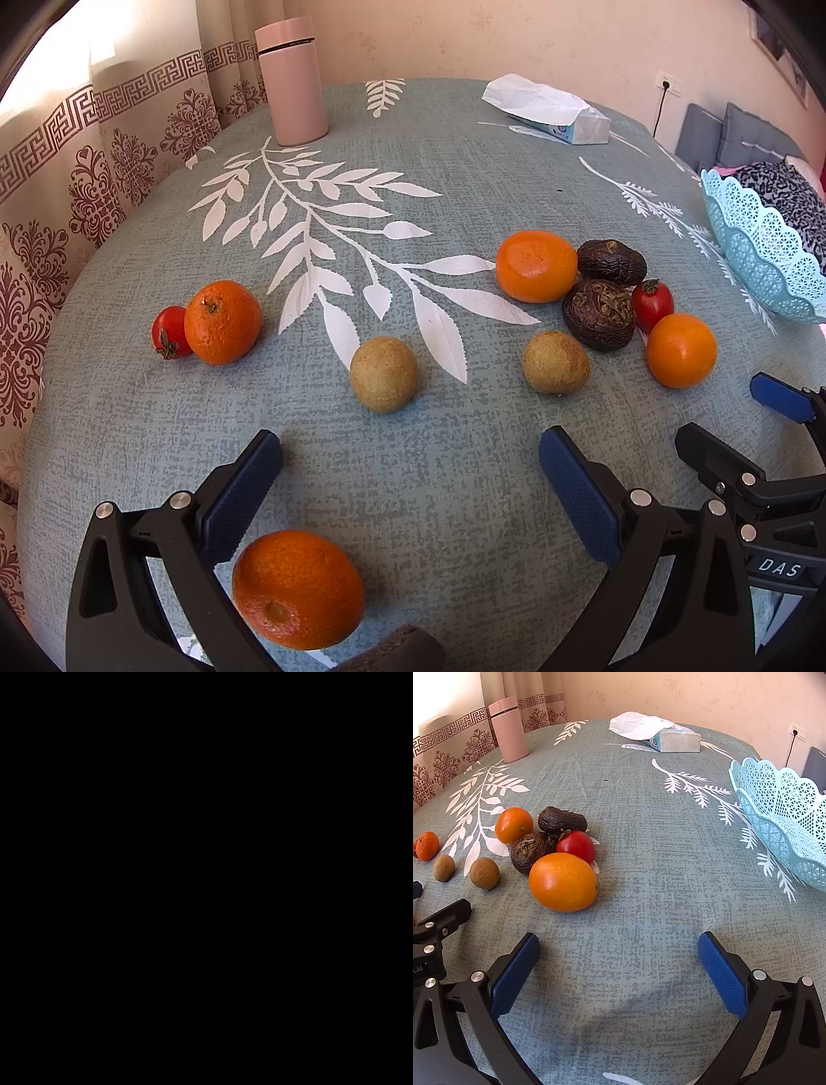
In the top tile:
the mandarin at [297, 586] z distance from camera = 0.058 metres.
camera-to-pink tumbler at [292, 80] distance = 0.237 metres.
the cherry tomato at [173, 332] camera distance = 0.121 metres.
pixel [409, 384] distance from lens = 0.113 metres.
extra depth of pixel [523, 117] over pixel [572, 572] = 0.211 metres.
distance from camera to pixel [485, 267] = 0.168 metres.
